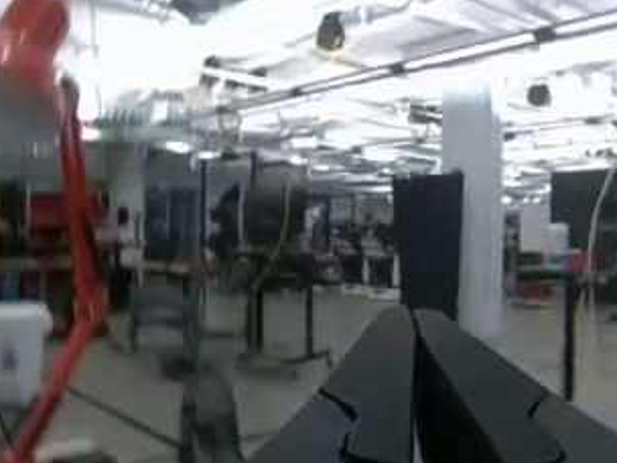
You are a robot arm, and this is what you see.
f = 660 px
[request] How far off is point (445, 187) from whoever took this picture? Tell me briefly.
[reply] Somewhere near 5.2 metres.
[request] What depth would a depth sensor at the camera report for point (341, 19)? Tell me briefly.
[reply] It's roughly 5.5 metres from the lens.
[request] Estimate depth: point (203, 153). Tell me briefly.
[reply] Looks like 5.8 metres.
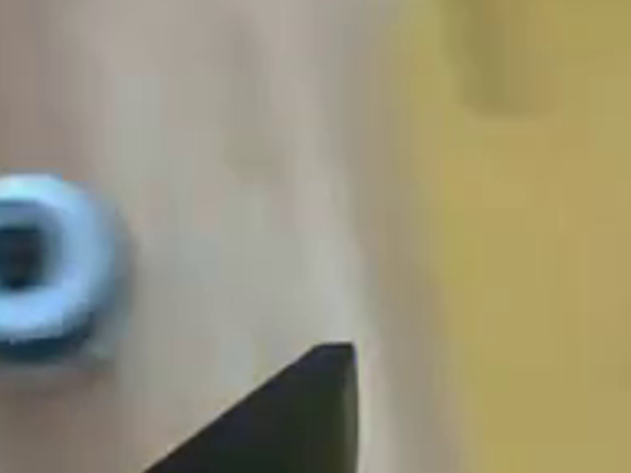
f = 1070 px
[request] How far off is point (409, 339) from whoever took this picture? Tell me briefly.
[reply] Somewhere near 0.3 metres.
[request] What depth would a depth sensor at the camera report for point (228, 353)? Tell me briefly.
[reply] It's roughly 0.3 metres from the lens.
[request] Estimate depth: point (267, 320). Tell me briefly.
[reply] Looks like 0.3 metres.
